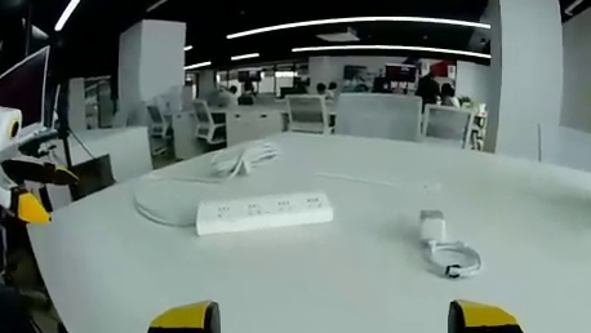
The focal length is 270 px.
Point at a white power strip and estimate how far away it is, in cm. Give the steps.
Location: (296, 209)
Opposite edges: (196, 219), (330, 205)
Apparent size = √((330 - 196)² + (219 - 205)²) = 135 px
Real size ≈ 19.9 cm
Distance from the camera = focal length × real size / apparent size = 270 × 19.9 / 135 = 39.8 cm
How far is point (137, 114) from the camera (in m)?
3.827
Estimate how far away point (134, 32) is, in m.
3.374
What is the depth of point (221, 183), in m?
0.570
